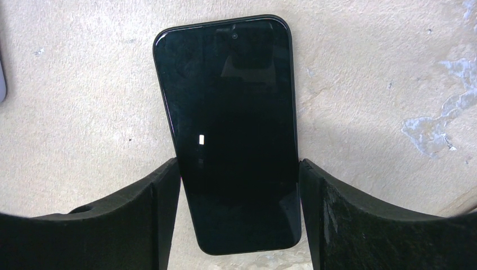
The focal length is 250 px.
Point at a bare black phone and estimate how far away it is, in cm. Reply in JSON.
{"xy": [230, 101], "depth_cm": 13.3}
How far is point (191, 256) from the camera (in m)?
0.183
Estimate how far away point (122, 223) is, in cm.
7.4
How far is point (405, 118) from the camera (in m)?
0.142
